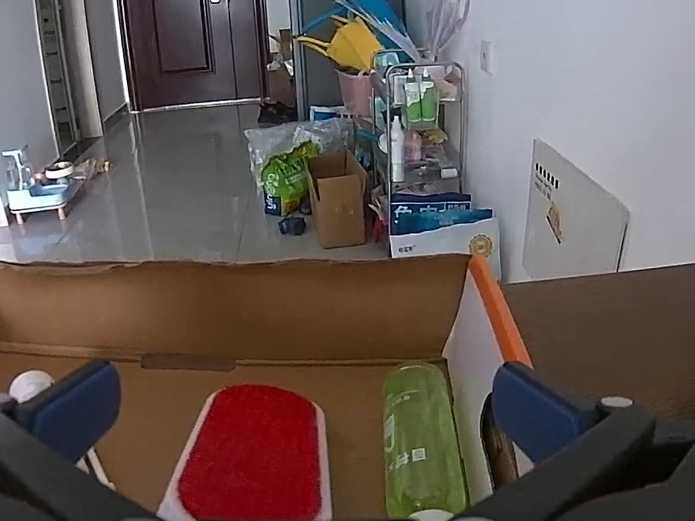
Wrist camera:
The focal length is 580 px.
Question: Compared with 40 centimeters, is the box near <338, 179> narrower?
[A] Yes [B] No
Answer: [A]

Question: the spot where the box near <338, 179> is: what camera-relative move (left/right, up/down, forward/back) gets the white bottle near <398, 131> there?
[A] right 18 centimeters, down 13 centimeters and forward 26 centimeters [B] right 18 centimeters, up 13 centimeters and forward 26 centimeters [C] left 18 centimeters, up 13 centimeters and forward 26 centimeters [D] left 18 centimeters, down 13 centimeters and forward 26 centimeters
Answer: [D]

